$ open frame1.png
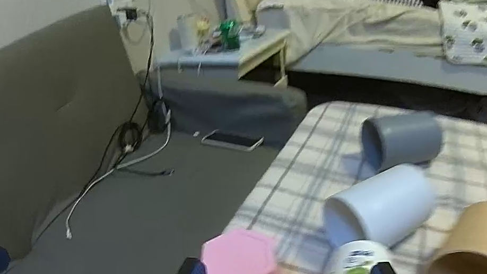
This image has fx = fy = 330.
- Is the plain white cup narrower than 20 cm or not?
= yes
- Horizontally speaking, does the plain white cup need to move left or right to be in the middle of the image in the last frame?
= left
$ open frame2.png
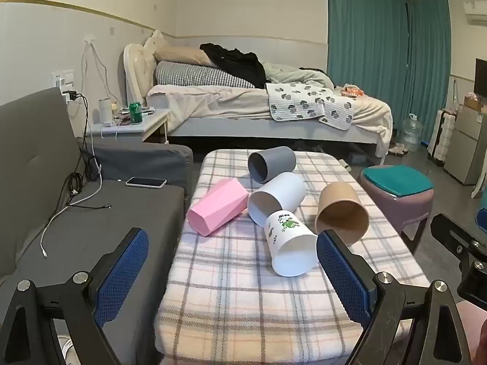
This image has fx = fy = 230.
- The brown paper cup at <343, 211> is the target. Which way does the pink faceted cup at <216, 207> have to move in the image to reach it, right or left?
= right
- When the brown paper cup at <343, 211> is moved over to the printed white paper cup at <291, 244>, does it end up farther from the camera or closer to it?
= closer
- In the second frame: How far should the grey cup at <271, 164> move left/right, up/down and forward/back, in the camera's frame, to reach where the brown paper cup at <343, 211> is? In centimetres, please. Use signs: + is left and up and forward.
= -11.8, -8.8, -10.7
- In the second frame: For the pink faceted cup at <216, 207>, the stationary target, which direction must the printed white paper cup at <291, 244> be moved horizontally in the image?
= left
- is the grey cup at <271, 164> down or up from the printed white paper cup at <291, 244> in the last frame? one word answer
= up
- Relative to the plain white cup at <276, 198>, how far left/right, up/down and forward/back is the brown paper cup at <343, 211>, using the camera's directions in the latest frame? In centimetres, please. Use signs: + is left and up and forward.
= -13.6, -3.3, +3.9
